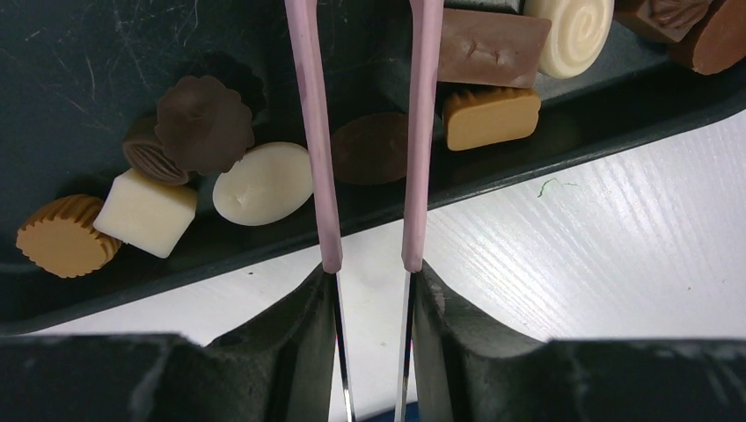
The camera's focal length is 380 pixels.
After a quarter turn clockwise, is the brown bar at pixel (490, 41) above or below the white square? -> Below
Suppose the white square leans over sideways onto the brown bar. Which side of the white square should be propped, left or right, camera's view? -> Right
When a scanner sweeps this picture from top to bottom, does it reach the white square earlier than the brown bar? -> No
